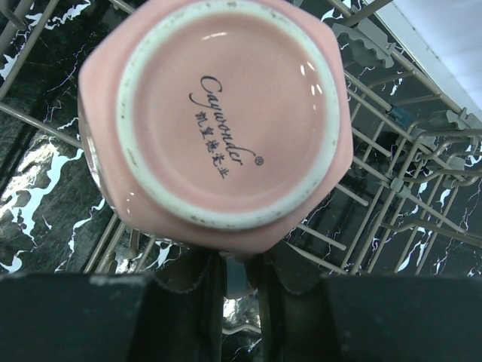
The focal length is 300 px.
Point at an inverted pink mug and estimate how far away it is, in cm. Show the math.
Location: (226, 113)
Edge pixels: (79, 127), (350, 127)
Apparent size = 350 - 79 = 271 px
True size ~ 8.2 cm
Distance = focal length * true size / apparent size = 300 * 8.2 / 271 = 9.1 cm
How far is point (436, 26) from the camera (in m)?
0.292
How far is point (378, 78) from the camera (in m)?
0.283
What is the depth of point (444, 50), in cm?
30.7
